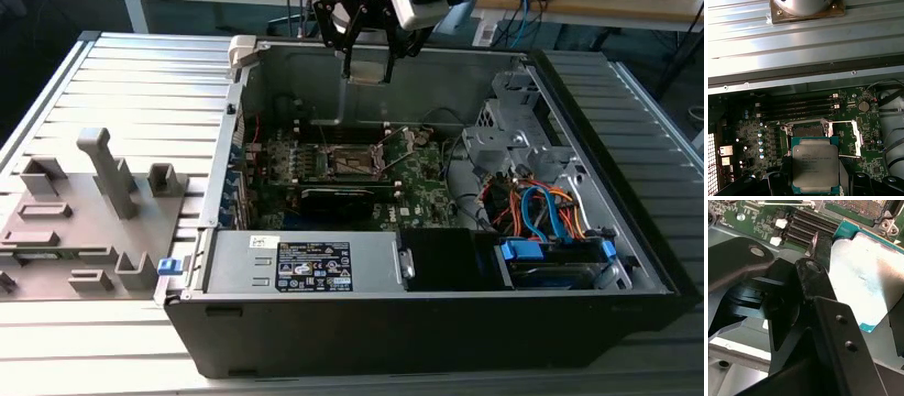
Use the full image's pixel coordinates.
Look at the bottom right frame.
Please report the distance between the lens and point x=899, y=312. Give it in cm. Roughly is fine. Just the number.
14
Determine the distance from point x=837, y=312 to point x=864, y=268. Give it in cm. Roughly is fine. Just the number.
5
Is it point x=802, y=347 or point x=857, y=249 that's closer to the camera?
point x=802, y=347
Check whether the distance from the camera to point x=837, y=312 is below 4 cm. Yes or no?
No.
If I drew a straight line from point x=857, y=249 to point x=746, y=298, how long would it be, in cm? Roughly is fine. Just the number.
5
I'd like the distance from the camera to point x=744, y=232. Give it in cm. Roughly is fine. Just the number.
32
